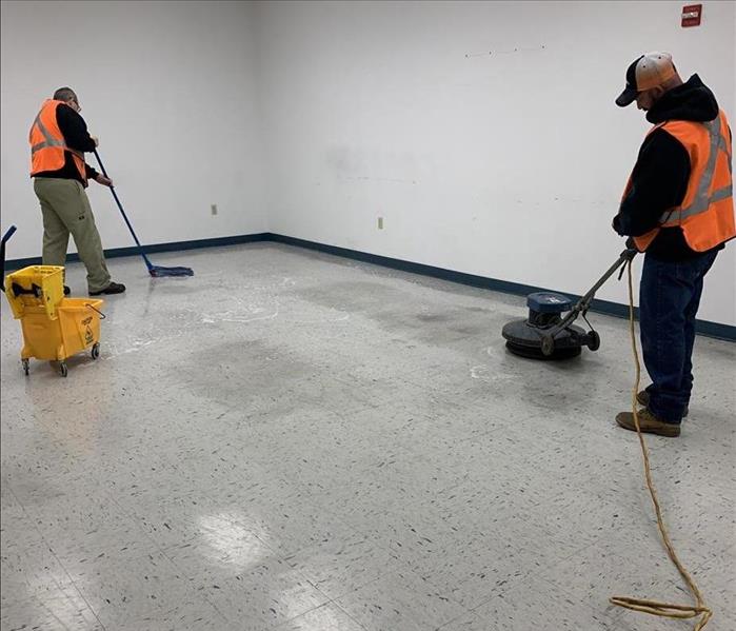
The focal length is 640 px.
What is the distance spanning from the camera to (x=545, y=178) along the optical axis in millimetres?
4195

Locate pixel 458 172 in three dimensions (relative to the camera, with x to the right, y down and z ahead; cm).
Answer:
(68, -107, 478)

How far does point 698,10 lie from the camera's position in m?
3.29

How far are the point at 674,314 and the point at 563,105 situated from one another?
2149 millimetres

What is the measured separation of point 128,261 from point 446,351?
3769mm

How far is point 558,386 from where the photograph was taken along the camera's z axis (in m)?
2.91

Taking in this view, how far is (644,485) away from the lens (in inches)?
82.9

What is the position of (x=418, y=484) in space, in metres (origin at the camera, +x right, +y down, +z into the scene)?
(0.17, 0.56, 2.13)

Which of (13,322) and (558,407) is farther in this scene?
(13,322)

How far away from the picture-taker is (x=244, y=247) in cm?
677

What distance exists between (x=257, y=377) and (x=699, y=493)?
191 centimetres

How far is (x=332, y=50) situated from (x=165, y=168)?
2019mm

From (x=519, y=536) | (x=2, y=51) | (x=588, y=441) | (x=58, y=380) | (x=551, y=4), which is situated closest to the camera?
(x=519, y=536)

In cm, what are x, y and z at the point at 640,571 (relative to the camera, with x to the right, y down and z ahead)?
(73, 68, 171)

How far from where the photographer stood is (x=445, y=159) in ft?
15.9

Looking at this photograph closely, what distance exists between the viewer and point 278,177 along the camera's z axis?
22.4 ft

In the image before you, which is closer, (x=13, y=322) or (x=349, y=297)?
(x=13, y=322)

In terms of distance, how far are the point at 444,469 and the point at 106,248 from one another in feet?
16.1

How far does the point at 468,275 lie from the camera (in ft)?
16.0

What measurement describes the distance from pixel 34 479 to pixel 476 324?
2518 mm

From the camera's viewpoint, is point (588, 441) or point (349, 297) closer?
point (588, 441)

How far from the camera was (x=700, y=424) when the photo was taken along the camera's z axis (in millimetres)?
2533

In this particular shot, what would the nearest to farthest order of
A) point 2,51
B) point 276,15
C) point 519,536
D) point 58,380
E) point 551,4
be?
point 519,536, point 58,380, point 551,4, point 2,51, point 276,15
